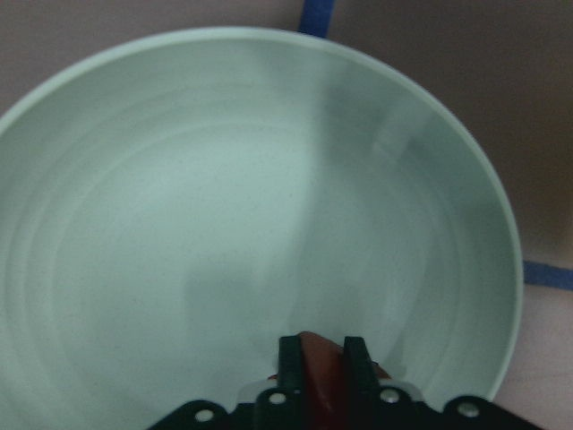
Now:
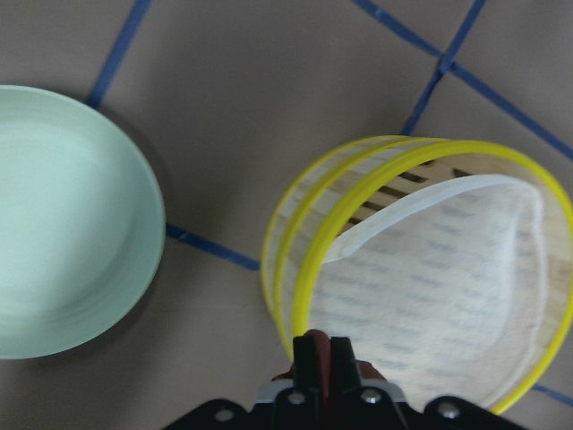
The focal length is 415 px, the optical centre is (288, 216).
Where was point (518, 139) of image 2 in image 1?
out of view
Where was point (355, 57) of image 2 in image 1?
out of view
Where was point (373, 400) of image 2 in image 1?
on the gripper
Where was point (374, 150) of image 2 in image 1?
out of view
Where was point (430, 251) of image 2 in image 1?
out of view
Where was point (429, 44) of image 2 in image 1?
out of view
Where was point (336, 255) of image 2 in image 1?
out of view
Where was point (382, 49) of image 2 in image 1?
out of view
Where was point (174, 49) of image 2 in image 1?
out of view
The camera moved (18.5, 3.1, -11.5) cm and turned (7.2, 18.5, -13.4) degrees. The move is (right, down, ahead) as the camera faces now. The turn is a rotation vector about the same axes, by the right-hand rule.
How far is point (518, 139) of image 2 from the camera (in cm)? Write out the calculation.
Match in image 1: out of view, so can't triangulate
Estimated depth ~ 45.2 cm
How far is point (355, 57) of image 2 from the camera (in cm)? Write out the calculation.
Match in image 1: out of view, so can't triangulate
Estimated depth ~ 36.6 cm
